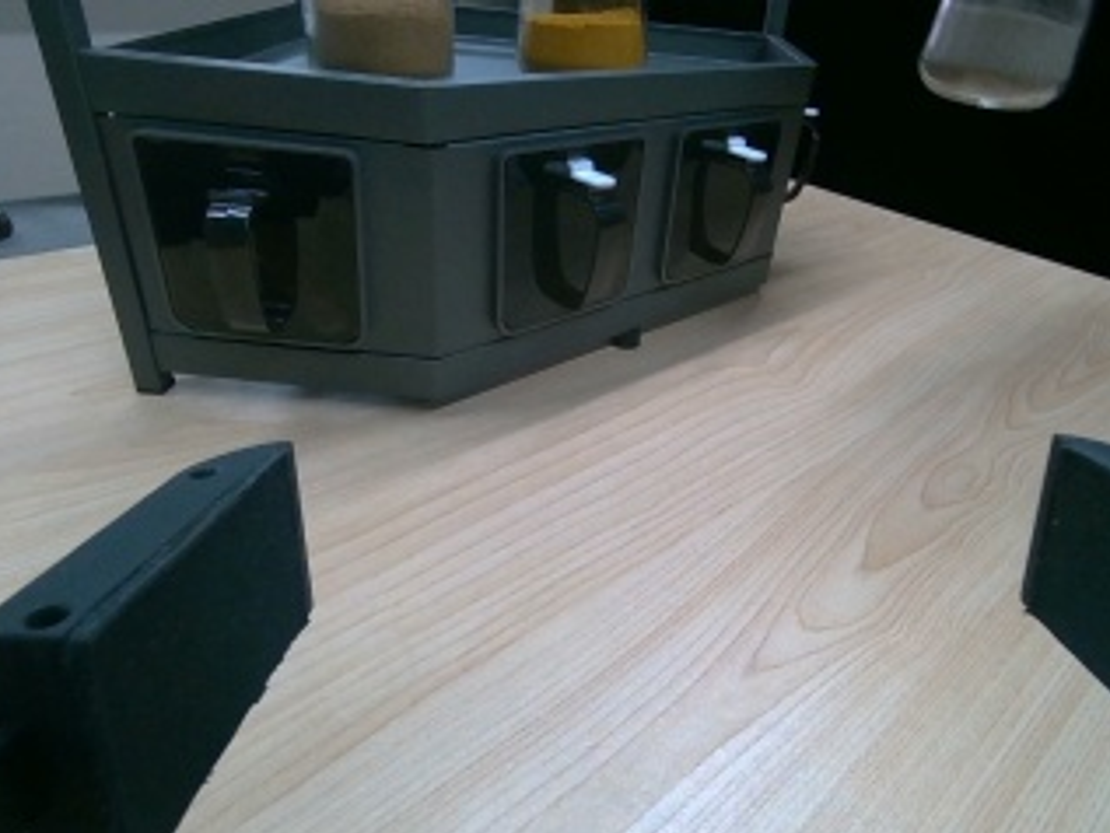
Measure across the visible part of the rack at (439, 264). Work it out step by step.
Actual span ≈ 15.0 cm
Edges: (416, 400), (422, 82)
Span in the image = √((422 - 416)² + (400 - 82)²) = 318 px
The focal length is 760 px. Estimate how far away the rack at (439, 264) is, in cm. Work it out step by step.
Depth = focal length × actual span / span in the image = 760 × 15.0 / 318 = 35.8 cm
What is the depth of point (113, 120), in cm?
31.1
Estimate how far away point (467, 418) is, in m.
0.39
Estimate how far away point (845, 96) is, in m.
1.08
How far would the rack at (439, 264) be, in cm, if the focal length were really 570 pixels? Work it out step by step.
Depth = focal length × actual span / span in the image = 570 × 15.0 / 318 = 26.9 cm
